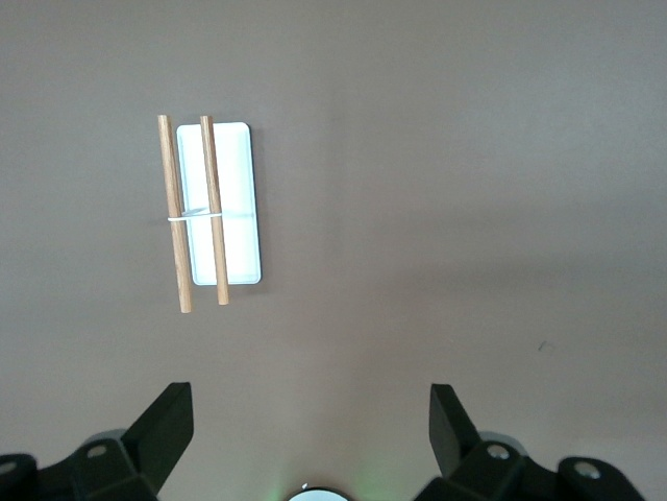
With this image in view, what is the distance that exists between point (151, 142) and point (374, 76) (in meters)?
0.34

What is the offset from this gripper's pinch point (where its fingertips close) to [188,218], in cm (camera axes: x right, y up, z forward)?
(-17.0, 10.6, 32.5)

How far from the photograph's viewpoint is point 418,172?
0.60 metres

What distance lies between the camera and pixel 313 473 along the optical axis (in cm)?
70.2

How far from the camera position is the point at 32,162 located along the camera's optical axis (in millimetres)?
606

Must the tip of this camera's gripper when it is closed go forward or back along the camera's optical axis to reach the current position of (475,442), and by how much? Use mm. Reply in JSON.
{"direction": "back", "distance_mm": 50}

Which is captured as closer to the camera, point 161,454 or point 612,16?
point 161,454

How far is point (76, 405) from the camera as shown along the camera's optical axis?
2.248ft

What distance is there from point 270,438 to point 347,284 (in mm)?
305

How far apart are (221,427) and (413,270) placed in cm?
42.0

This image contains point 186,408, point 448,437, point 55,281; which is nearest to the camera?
point 448,437

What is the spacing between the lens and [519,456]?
0.341 ft

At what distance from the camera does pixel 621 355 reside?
647 millimetres

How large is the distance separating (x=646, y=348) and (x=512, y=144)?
39.8 centimetres

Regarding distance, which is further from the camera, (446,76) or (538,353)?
(538,353)

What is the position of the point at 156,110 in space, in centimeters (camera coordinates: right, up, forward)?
(-26.4, 21.2, 58.8)

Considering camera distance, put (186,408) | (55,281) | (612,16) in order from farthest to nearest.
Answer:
(55,281) > (612,16) > (186,408)

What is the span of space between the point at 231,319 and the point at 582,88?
0.62 meters

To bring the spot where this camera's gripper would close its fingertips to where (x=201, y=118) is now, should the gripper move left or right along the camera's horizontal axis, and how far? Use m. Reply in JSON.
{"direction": "left", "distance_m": 0.151}

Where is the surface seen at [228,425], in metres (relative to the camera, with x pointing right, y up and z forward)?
(-0.185, -0.291, 0.687)

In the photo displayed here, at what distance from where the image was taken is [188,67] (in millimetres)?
576

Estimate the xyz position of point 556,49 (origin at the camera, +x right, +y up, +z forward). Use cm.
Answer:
(30.7, 28.7, 56.0)

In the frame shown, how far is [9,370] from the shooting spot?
0.67 meters

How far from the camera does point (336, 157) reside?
1.955 feet

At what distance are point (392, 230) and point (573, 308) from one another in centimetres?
31.5

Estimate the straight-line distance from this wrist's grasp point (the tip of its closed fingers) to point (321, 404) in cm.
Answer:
54.5

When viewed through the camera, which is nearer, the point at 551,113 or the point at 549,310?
the point at 551,113
